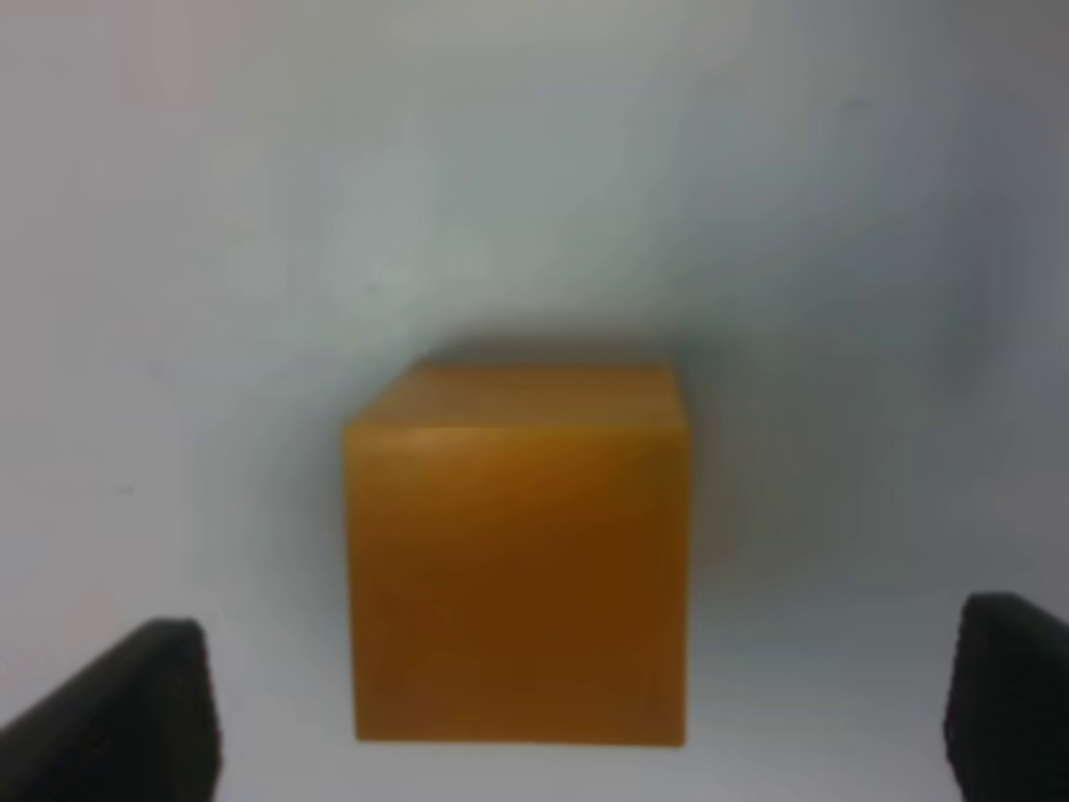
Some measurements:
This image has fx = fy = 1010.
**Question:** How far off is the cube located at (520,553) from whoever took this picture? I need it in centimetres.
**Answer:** Approx. 11.8 centimetres.

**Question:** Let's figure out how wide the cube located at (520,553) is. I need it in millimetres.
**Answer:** Approx. 40 millimetres.

